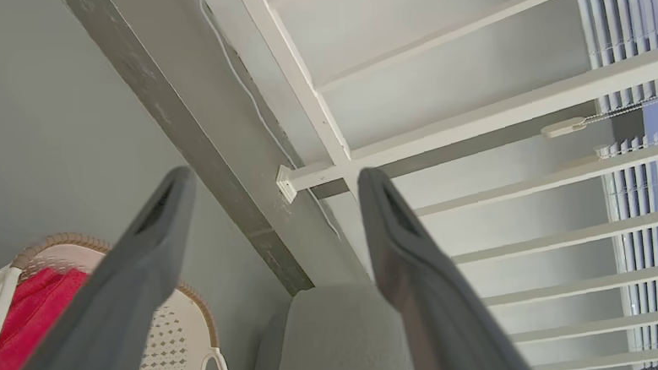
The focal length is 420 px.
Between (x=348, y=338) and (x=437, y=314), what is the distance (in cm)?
64.5

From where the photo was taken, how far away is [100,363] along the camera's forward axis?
0.061 metres

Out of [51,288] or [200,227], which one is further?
[200,227]

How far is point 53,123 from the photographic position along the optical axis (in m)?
0.514

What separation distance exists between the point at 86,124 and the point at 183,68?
22.6 centimetres

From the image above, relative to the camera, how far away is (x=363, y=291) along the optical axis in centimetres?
76.1

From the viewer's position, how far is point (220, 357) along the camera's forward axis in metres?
0.503

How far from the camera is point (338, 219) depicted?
1292mm

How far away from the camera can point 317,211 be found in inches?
45.15

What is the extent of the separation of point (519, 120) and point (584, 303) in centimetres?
70.8

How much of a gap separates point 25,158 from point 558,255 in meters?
1.255

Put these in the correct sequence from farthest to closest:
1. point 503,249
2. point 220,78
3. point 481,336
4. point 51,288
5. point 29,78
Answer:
point 503,249 > point 220,78 > point 29,78 > point 51,288 > point 481,336

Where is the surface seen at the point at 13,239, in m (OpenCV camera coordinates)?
(-0.364, 0.066, 0.427)

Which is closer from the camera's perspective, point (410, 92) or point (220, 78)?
point (220, 78)

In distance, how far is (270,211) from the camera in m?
0.887

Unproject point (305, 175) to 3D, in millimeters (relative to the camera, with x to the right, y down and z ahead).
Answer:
(-57, -23, 956)

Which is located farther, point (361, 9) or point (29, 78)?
point (361, 9)

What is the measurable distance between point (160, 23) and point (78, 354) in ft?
2.492

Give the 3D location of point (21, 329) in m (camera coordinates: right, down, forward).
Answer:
(-0.277, 0.133, 0.338)

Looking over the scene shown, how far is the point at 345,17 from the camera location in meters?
0.967

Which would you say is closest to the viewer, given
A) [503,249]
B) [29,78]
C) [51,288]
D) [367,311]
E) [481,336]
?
[481,336]

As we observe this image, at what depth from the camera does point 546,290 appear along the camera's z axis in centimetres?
115.7

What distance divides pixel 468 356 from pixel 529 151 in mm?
1138
